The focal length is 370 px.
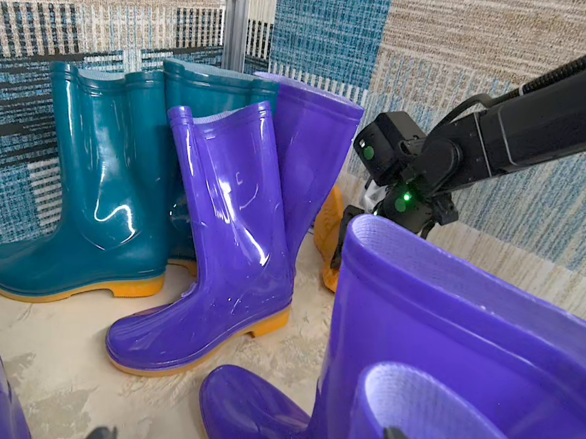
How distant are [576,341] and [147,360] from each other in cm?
37.0

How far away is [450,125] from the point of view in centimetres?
38.1

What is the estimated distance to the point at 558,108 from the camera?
31.8 centimetres

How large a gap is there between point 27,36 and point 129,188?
0.803ft

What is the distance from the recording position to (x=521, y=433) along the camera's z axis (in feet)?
0.589

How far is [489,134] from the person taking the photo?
1.167 ft

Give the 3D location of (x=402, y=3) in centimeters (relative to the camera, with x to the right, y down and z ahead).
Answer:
(15.7, -29.9, 59.1)

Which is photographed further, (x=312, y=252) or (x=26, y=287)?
(x=312, y=252)

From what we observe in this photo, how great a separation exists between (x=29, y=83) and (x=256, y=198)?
1.182 feet

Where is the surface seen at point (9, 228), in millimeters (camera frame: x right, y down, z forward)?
(-441, 14, 531)

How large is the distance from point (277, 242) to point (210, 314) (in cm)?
12.3

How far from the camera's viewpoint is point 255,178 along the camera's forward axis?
464 mm

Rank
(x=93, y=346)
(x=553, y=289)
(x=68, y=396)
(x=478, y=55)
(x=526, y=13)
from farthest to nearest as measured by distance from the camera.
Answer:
1. (x=553, y=289)
2. (x=478, y=55)
3. (x=526, y=13)
4. (x=93, y=346)
5. (x=68, y=396)

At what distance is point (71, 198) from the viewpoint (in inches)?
16.95

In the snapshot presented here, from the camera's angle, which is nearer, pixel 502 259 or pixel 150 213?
pixel 150 213

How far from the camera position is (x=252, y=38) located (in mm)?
760

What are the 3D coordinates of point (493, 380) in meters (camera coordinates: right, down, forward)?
(0.092, 0.071, 0.184)

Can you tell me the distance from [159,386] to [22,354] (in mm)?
161

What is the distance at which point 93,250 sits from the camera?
451 millimetres

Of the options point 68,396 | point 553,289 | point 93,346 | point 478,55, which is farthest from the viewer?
point 553,289

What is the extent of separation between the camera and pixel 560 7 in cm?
49.9

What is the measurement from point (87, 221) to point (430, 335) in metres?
0.412

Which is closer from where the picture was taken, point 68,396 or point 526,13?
point 68,396
